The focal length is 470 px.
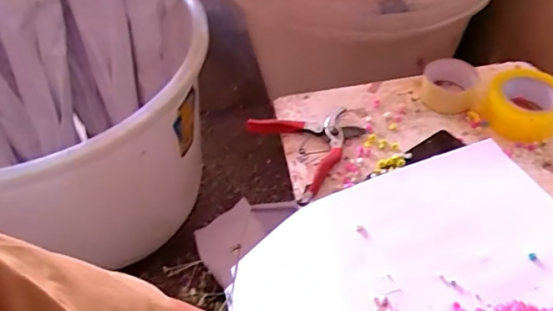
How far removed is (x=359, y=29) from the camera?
39.81 inches

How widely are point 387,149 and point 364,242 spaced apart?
0.583ft

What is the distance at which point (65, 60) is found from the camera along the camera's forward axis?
108.3 centimetres

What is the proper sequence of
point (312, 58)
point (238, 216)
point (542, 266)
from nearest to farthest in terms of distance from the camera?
point (542, 266), point (312, 58), point (238, 216)

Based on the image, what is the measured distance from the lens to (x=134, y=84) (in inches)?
45.98

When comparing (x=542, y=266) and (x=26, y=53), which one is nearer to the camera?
(x=542, y=266)

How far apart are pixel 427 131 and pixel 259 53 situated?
0.670m

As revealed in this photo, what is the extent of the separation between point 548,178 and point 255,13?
761 mm

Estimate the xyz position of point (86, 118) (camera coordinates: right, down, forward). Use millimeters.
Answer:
(-472, -94, 1220)

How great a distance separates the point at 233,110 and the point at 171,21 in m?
0.561

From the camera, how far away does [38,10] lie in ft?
3.428

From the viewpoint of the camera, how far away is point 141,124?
0.854 meters

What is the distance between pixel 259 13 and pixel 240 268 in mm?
692

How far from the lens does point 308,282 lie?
591mm

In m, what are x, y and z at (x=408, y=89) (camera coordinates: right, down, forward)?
(0.229, -0.115, 0.795)

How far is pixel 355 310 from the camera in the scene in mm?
550

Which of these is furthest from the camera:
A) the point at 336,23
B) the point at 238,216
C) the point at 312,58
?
the point at 238,216

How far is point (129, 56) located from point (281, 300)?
31.01 inches

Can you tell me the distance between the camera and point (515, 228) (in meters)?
0.591

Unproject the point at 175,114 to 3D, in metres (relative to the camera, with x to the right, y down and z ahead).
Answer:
(-0.202, -0.082, 0.964)

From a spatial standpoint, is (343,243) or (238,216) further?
(238,216)

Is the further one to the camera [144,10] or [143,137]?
[144,10]

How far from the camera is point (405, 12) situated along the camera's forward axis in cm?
95.9
